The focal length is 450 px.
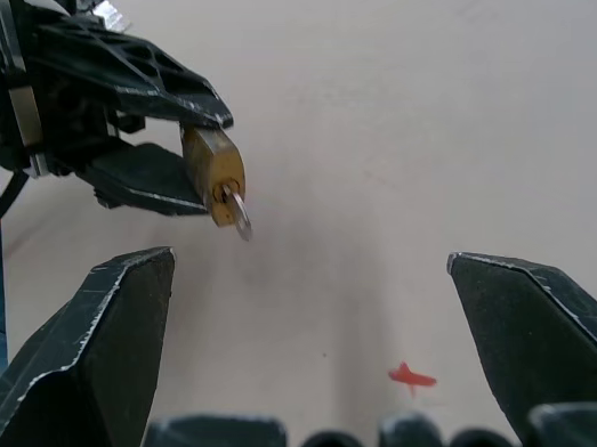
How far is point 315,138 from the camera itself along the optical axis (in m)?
0.248

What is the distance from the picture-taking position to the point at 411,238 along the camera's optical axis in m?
0.186

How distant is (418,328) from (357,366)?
0.026 m

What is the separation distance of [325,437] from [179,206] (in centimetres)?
10.3

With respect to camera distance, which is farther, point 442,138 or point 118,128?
point 442,138

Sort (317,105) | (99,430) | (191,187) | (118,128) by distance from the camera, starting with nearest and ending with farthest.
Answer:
(99,430), (191,187), (118,128), (317,105)

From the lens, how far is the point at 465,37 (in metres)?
0.254

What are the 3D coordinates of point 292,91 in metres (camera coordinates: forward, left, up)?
(0.285, 0.004, 0.082)

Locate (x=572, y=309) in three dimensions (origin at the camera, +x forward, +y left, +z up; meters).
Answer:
(0.068, -0.041, -0.013)

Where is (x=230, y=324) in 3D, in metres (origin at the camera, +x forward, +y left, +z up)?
(0.191, 0.029, -0.043)

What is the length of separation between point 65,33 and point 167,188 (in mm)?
61

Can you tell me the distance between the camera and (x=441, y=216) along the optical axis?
18.7 centimetres

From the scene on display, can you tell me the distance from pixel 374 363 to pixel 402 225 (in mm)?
61

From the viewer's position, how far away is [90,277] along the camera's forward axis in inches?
2.83

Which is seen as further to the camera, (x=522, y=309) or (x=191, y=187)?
(x=191, y=187)

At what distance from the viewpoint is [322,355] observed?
0.168m

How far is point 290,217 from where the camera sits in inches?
8.60

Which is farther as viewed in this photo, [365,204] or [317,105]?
[317,105]

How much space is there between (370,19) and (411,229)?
178 mm

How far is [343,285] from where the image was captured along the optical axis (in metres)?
0.184

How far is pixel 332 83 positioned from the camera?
27.4 cm

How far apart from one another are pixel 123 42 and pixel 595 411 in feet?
0.500

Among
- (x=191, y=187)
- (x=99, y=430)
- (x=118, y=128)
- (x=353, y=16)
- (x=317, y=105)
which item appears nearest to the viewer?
(x=99, y=430)
